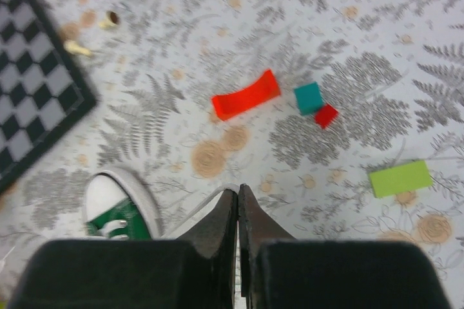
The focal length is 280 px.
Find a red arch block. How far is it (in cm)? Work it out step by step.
Location: (232, 103)
Edge pixels: (215, 109), (275, 81)
Size in the image = sqrt((275 - 215)**2 + (109 - 81)**2) = 66 px
Actual size ~ 7.4 cm
Distance = focal length * actual size / size in the image = 280 * 7.4 / 66 = 31.4 cm
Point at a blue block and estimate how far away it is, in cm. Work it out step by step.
Location: (306, 93)
Edge pixels: (304, 85), (313, 113)
Size in the image = sqrt((313 - 304)**2 + (113 - 85)**2) = 29 px
Actual size ~ 3.0 cm
Distance = focal length * actual size / size in the image = 280 * 3.0 / 29 = 29.0 cm
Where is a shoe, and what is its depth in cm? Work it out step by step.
Location: (120, 209)
Edge pixels: (83, 203), (154, 203)
Size in the image = 154 - 83 = 71 px
Actual size ~ 8.5 cm
Distance = focal length * actual size / size in the image = 280 * 8.5 / 71 = 33.5 cm
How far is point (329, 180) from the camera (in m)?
0.295
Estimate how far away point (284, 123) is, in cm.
31.6
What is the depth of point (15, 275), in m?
0.406
